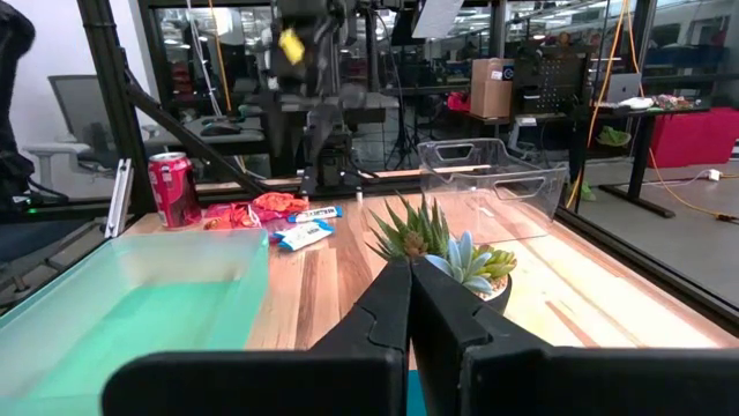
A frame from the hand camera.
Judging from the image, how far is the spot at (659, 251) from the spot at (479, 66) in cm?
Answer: Around 165.1 centimeters.
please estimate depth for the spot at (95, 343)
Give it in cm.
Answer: The spot at (95, 343) sits about 36.9 centimeters away.
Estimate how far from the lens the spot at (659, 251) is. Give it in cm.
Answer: The depth is 231.8 centimeters.
